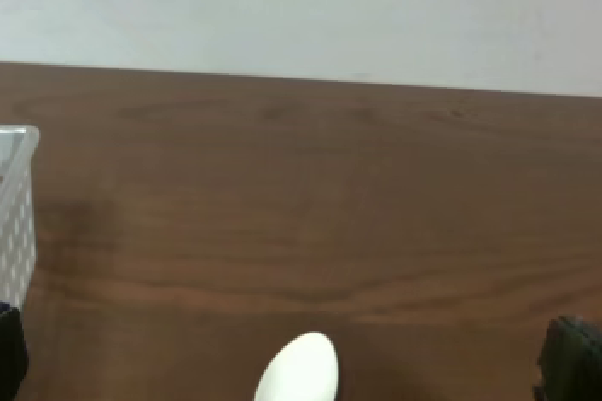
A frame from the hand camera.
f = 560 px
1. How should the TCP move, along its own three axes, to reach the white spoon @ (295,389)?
right 8 mm / down 152 mm / forward 130 mm
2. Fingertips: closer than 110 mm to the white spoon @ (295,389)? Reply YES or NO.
NO
